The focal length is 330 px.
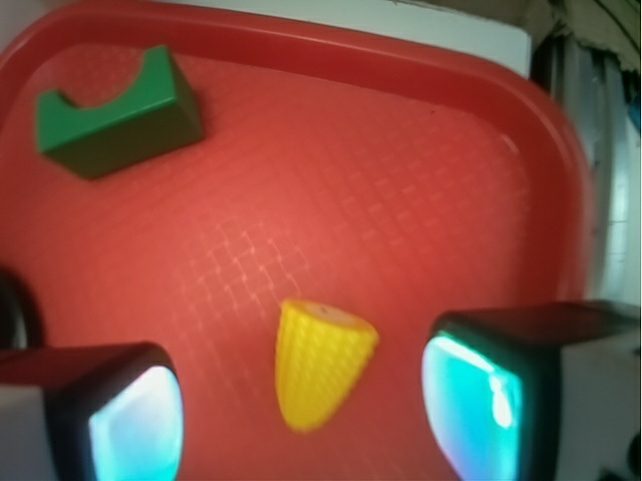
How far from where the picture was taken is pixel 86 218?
5.84 inches

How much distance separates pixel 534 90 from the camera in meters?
0.131

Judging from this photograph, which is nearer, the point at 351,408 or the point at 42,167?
the point at 351,408

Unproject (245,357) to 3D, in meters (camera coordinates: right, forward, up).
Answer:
(-0.024, 0.132, -0.045)

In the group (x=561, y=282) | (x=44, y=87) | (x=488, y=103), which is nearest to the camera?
(x=561, y=282)

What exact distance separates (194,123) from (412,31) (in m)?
0.122

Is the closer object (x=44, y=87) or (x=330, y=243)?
(x=330, y=243)

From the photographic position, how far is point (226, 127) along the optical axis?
152 millimetres

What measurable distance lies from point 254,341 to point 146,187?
3.33 inches

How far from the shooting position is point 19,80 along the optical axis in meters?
0.168

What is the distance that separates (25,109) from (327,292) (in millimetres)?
189

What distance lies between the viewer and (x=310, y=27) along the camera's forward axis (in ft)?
0.470

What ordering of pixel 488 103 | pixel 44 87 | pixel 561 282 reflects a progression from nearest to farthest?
pixel 561 282 < pixel 488 103 < pixel 44 87

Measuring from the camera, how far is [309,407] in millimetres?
108

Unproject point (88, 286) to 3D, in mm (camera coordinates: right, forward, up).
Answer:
(-96, 142, -18)

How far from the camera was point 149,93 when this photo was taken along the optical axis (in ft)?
0.408

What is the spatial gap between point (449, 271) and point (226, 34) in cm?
14.7

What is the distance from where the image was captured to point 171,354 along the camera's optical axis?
0.440 feet

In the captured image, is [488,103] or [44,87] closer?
[488,103]

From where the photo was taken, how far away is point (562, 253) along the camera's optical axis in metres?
0.120

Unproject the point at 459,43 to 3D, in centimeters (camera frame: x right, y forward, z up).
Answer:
(8.0, 16.3, 10.4)

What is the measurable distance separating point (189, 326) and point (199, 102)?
0.340 ft
